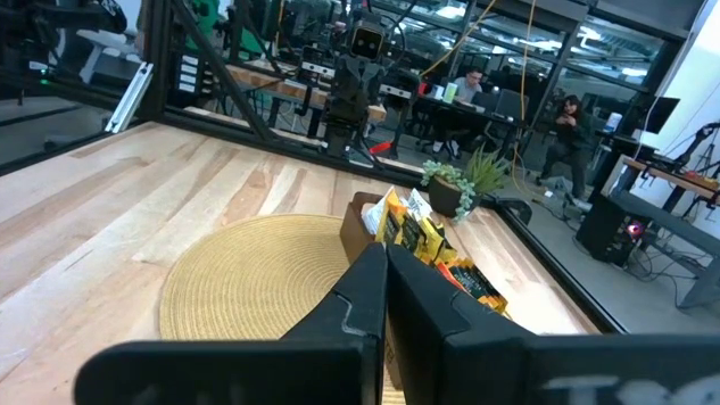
How far does the camera sit from the point at x=713, y=83? In feet, please. -> 11.3
Please give distance of the point at x=46, y=52 from the point at x=152, y=60. In feet, please. -> 0.7
Given the point at x=172, y=100 and the point at x=638, y=174, return the one farther from the camera. -> point at x=638, y=174
Work out whether the point at x=46, y=52 or the point at x=656, y=90 is the more distant one. -> point at x=656, y=90
What's the length of the vector from the point at x=172, y=100 to the point at x=647, y=132? In feet, please. -> 14.0
Pick the nearer of the point at x=647, y=132 and the point at x=152, y=60. -> point at x=152, y=60
Taking depth into account, what's the distance between the point at x=638, y=174 and the point at x=656, y=90? In feet, please. -> 3.8
